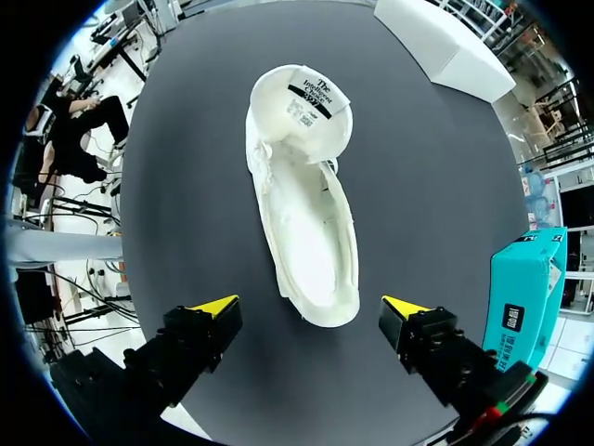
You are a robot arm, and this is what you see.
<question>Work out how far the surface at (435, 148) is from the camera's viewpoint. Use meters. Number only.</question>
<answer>0.274</answer>
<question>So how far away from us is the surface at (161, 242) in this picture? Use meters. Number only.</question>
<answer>0.233</answer>
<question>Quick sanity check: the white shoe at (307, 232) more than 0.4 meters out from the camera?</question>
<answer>no</answer>
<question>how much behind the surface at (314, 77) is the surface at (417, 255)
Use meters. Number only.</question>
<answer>0.173</answer>
